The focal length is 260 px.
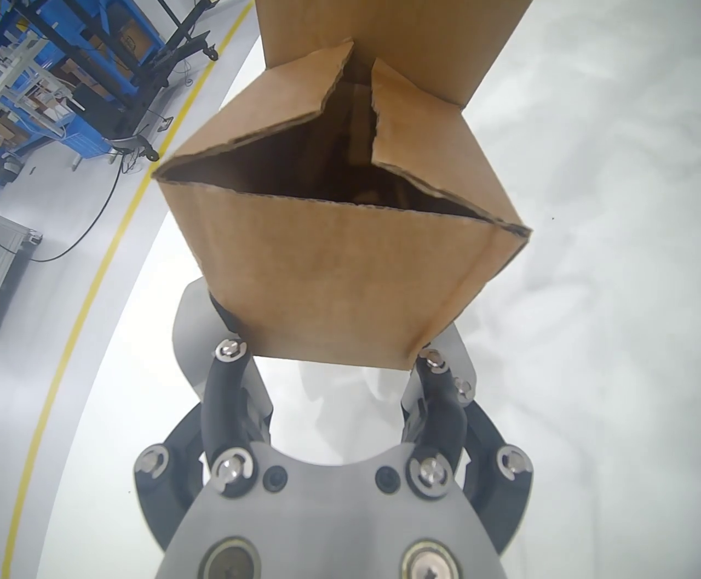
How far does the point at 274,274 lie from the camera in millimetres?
78

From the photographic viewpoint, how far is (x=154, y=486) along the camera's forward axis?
0.063 m

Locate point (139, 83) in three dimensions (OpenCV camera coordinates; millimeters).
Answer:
(-1491, -1617, 1858)

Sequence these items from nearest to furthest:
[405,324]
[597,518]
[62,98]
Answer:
[405,324] < [597,518] < [62,98]

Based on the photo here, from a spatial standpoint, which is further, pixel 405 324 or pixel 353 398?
pixel 353 398

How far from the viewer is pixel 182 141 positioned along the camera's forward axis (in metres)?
1.653

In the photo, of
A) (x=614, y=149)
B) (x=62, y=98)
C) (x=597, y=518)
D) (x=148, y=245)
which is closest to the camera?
(x=597, y=518)

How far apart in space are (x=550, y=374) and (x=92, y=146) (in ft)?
10.399

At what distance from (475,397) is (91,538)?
1.043 feet

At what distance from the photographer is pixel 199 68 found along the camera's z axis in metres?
1.990

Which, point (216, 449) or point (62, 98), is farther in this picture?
point (62, 98)

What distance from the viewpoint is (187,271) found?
0.826 feet

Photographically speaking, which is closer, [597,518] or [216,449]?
[216,449]

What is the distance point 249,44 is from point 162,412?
2552 mm

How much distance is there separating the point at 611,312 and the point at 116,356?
15.20 inches

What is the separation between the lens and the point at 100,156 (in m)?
2.141

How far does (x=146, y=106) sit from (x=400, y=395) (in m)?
2.593

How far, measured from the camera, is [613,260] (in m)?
0.149

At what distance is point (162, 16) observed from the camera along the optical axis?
7.163 ft

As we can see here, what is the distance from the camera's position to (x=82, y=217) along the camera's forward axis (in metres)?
1.863

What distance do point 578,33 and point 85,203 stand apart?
2.814m

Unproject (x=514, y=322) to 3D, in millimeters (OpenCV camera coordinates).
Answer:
(109, 17, 156)

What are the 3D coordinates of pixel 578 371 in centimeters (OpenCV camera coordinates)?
(13.4, 4.2, 13.7)
